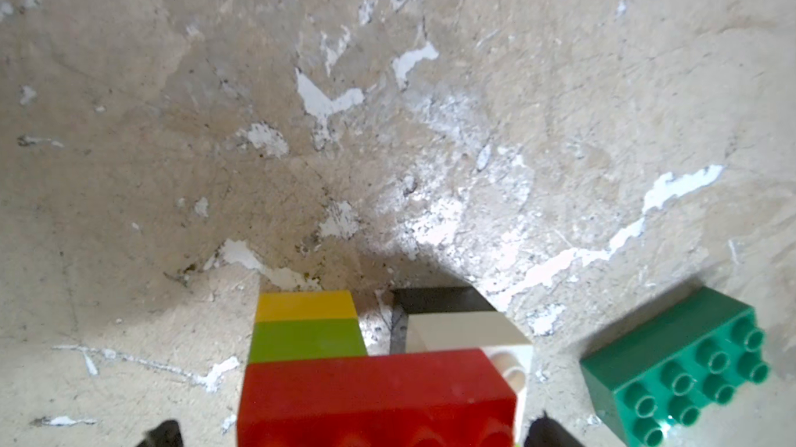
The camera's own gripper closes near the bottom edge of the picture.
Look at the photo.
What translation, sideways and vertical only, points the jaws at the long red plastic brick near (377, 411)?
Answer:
Jog 0.1 inches right and 0.7 inches up.
